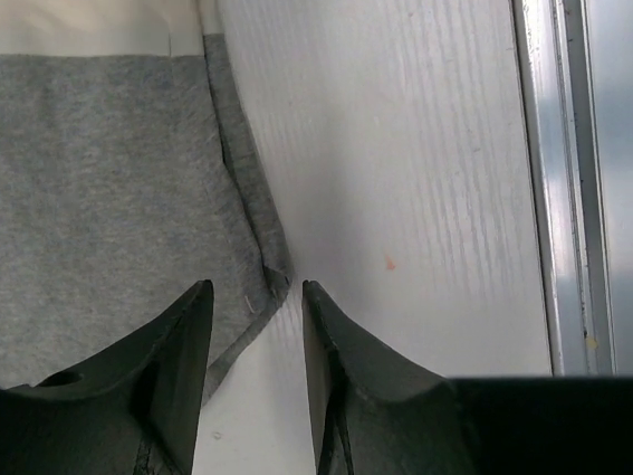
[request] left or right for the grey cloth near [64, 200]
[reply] left
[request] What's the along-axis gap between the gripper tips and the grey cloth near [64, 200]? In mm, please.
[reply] 51mm
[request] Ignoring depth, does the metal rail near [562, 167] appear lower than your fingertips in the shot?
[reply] no
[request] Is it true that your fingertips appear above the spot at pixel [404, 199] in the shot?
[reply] no
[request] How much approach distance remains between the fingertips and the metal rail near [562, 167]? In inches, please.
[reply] 1.3in
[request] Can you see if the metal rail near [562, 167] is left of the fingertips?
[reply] no
